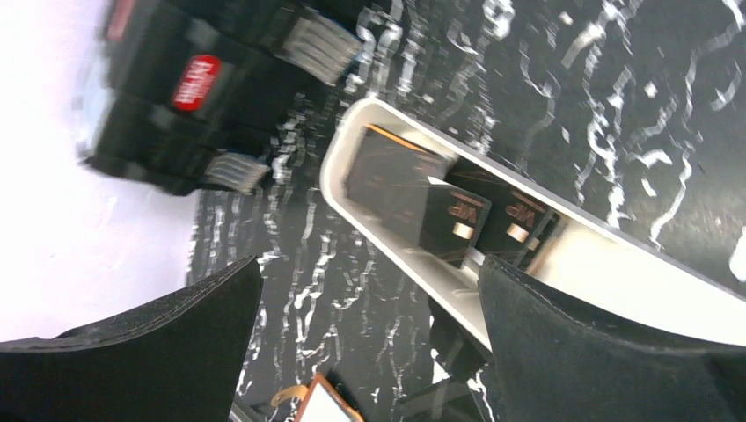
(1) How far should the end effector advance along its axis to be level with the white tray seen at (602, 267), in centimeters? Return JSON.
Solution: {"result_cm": 6}
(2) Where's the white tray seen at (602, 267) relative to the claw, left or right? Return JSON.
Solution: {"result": "right"}
